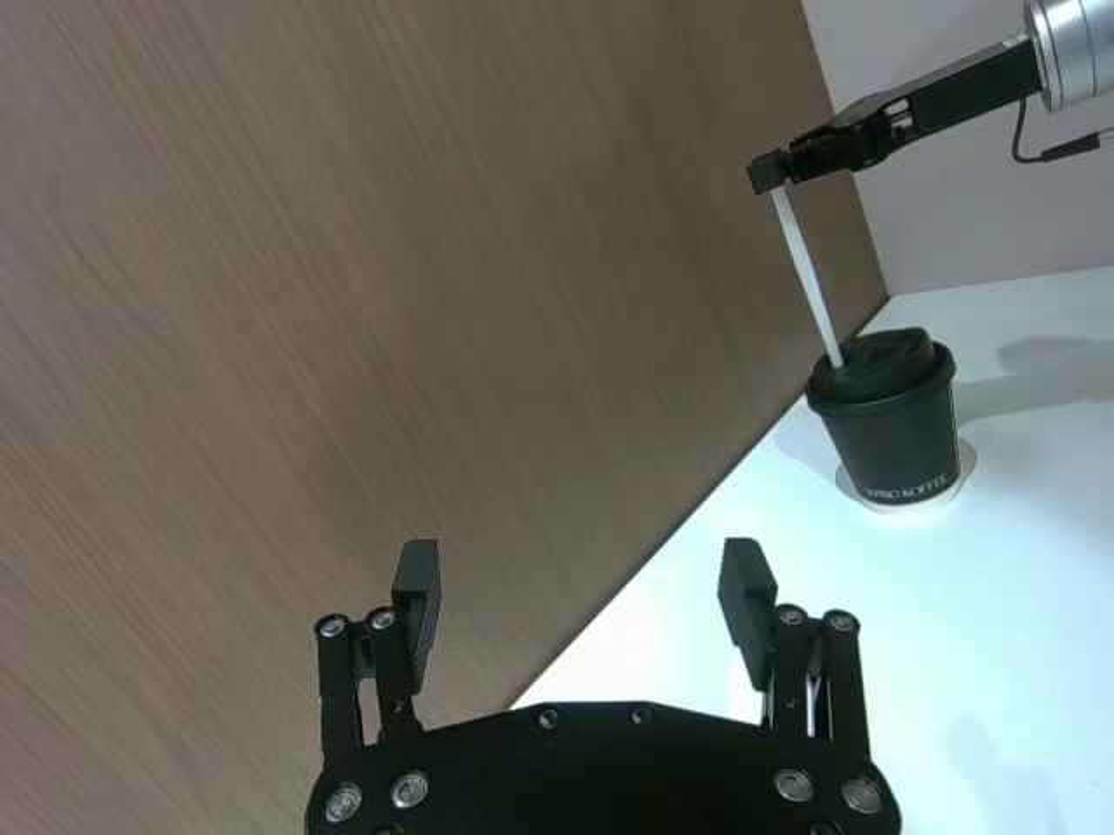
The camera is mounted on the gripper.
Say how far the dark lid at (888, 364) is from the dark cup at (888, 409). In metres, please. Roughly is fine.
=> about 0.03 metres
I'd like the real length of the dark cup, please. In metres, please. Roughly is fine.
=> about 0.11 metres
What width must the gripper clear to close on the dark cup, in metres? Roughly is fine.
=> about 0.07 metres
